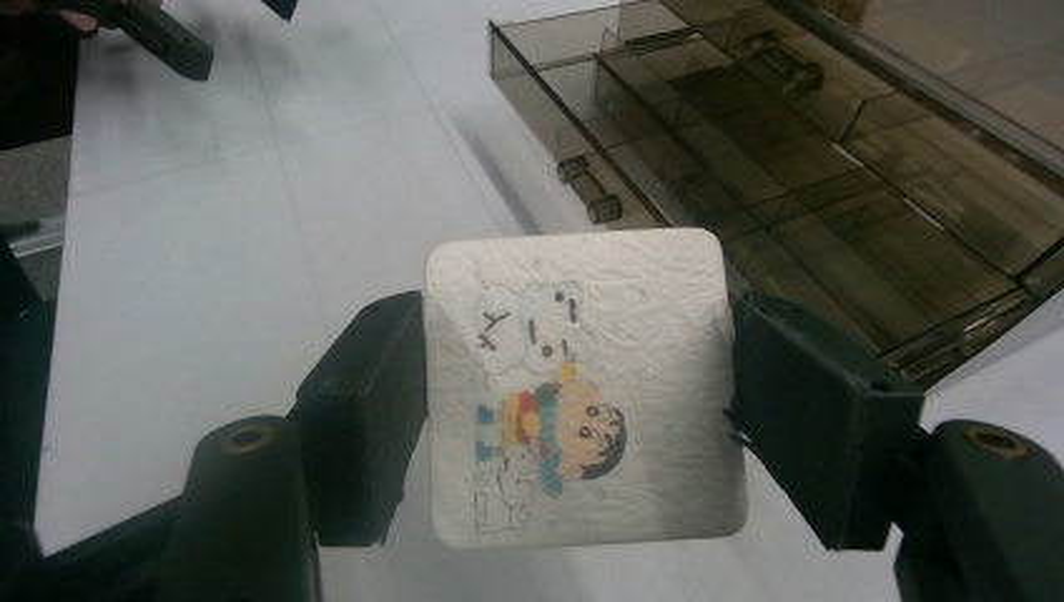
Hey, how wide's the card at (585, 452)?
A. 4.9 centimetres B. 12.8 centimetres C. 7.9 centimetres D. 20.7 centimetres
A
